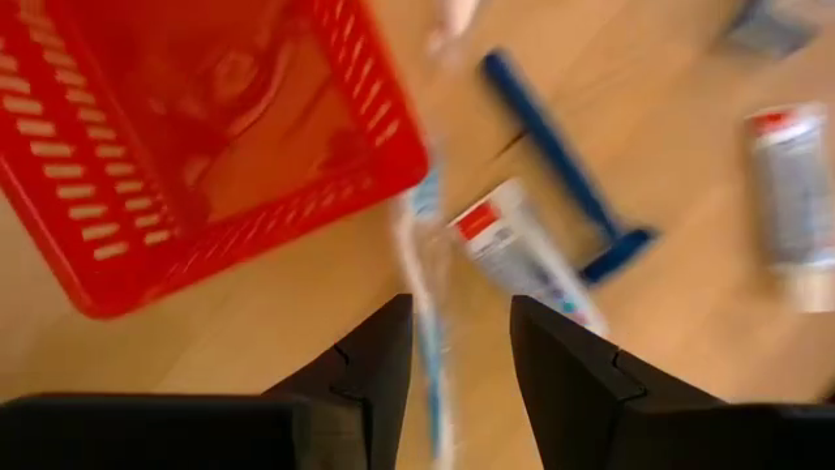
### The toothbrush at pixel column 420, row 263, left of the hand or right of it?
left

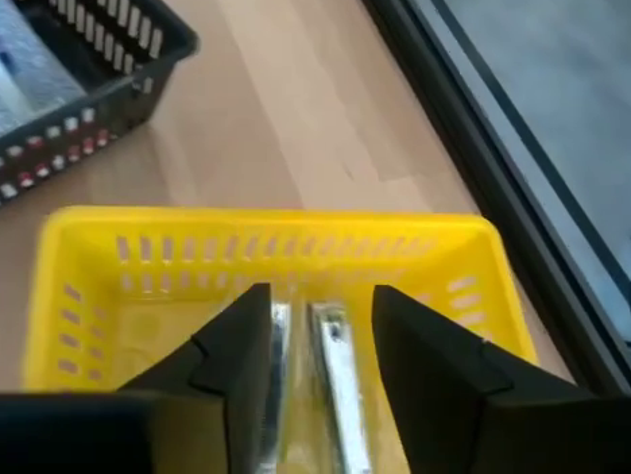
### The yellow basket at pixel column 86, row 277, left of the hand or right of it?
left

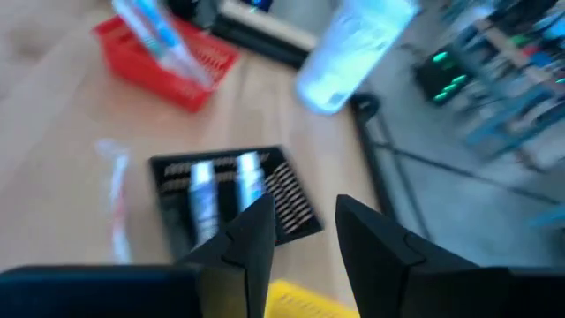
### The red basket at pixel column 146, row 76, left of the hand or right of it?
left

